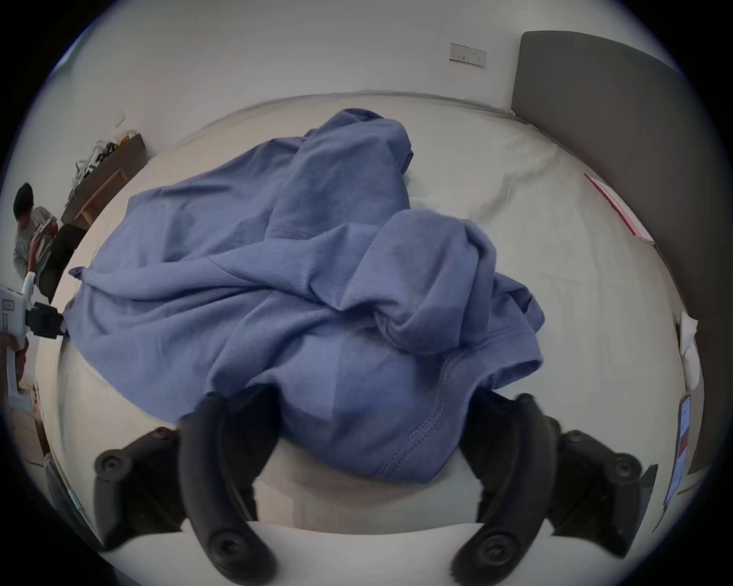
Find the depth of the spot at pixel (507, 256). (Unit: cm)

Looks like 14.0 cm.

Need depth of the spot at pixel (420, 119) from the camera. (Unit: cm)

35.0 cm or so.

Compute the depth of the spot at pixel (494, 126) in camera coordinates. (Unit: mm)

386 mm or so.

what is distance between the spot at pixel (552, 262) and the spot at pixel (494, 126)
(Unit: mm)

Estimated: 509 mm.

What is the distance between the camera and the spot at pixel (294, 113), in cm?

47.0 cm from the camera.

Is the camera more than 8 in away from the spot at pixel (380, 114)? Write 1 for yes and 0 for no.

1

